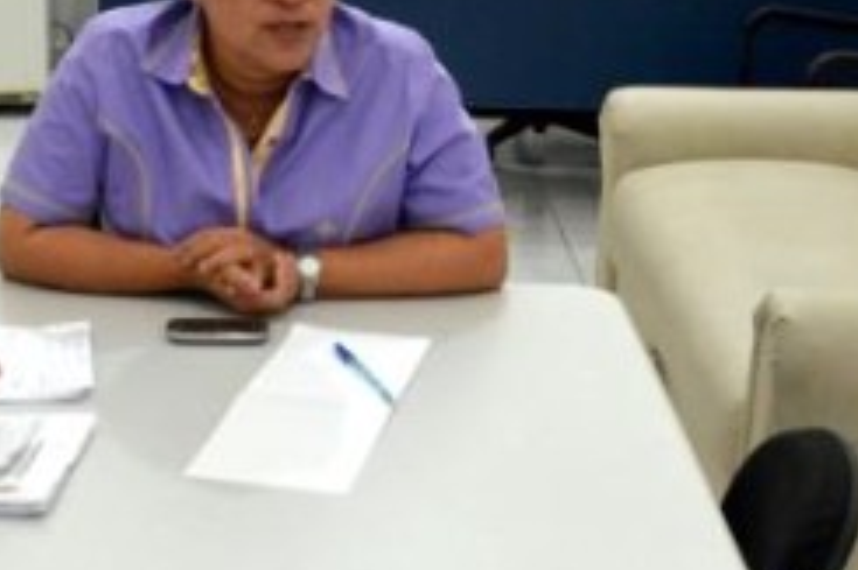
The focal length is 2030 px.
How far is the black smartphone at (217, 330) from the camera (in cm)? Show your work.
Opposite edges: (164, 330), (271, 330)
Physical span across the view ≈ 12.6 cm
Apparent span = 271 - 164 = 107 px
Distance = focal length · physical span / apparent span = 2030 · 12.6 / 107 = 239.0 cm
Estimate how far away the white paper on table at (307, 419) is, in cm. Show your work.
Opposite edges: (185, 474), (429, 340)
Physical span across the view ≈ 29.4 cm
Apparent span = √((429 - 185)² + (474 - 340)²) = 278 px
Distance = focal length · physical span / apparent span = 2030 · 29.4 / 278 = 214.7 cm
